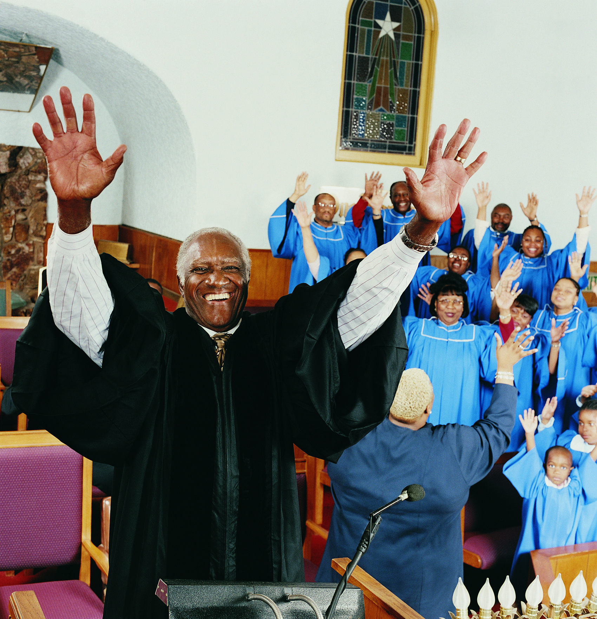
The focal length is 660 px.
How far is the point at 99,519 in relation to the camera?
9.23ft

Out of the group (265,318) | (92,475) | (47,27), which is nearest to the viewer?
(265,318)

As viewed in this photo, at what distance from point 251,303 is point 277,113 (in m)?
1.80

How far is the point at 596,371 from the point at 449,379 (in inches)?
53.1

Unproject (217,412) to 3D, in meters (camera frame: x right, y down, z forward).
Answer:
(-0.17, 0.22, 1.41)

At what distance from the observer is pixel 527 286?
224 inches

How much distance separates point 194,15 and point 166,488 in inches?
210

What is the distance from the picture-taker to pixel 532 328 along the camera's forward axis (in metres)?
4.87

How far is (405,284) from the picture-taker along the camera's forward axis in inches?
52.8

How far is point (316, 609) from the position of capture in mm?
1006

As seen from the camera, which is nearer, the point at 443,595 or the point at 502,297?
the point at 443,595

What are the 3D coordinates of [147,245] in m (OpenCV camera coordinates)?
(-1.68, -0.71, 7.33)

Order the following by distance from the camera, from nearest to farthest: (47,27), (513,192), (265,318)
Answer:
(265,318), (47,27), (513,192)

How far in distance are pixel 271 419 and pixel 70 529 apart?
149 centimetres

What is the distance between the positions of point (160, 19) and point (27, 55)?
1.61 meters

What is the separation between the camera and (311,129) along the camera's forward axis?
635 cm

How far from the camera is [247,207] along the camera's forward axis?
616 cm

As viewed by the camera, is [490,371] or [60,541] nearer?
[60,541]

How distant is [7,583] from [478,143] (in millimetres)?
5960

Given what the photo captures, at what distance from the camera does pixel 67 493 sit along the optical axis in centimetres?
253

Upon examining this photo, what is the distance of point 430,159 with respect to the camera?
1317mm

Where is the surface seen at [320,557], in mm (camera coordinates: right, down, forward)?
(105, 1162, 3100)
